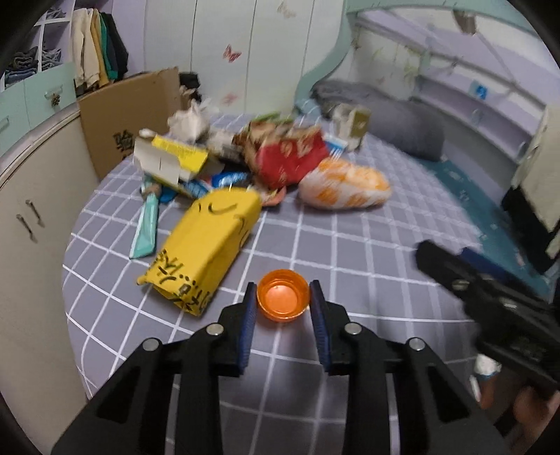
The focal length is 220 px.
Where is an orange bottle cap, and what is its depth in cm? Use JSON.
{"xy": [282, 299], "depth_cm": 11.7}
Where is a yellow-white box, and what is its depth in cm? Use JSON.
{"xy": [175, 157], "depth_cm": 17.5}
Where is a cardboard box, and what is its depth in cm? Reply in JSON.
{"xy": [129, 115], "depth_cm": 62.8}
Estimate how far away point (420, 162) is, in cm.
108.8
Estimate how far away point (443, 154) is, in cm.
134.5
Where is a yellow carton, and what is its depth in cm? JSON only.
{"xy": [207, 245], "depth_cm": 11.7}
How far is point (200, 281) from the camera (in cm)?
10.7
